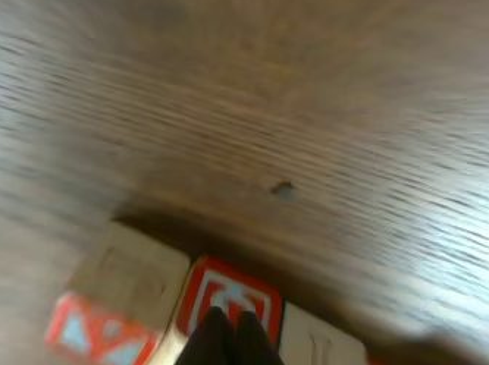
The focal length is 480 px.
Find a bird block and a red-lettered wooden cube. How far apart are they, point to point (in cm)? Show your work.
Bird block: pixel (322, 352), depth ≈ 14.2 cm
Red-lettered wooden cube: pixel (109, 323), depth ≈ 12.7 cm
Gap across the image ≈ 6.2 cm
Depth gap = 14.2 − 12.7 = 1.5 cm
Total distance = √(gap across the image² + depth gap²) = √(6.2² + 1.5²) = 6.4 cm
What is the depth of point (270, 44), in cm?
10.6
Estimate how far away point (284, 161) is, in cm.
12.2
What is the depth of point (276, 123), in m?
0.117
